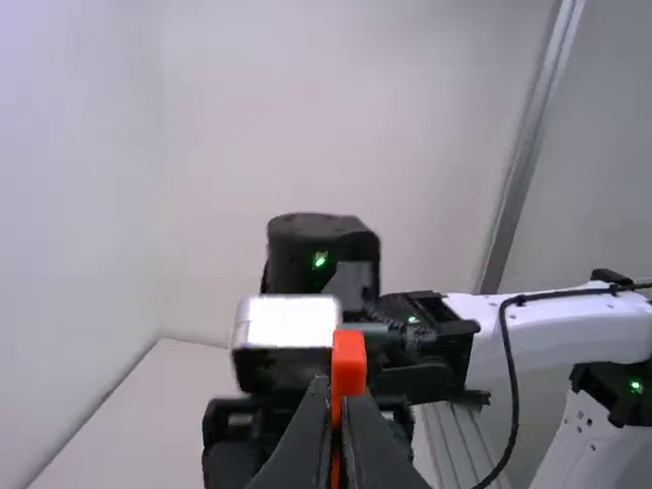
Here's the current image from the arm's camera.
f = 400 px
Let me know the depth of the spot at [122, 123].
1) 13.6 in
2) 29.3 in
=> 2
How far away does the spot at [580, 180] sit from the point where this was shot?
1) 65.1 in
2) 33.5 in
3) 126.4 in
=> 2
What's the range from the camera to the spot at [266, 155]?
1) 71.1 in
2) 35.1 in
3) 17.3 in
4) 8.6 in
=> 2
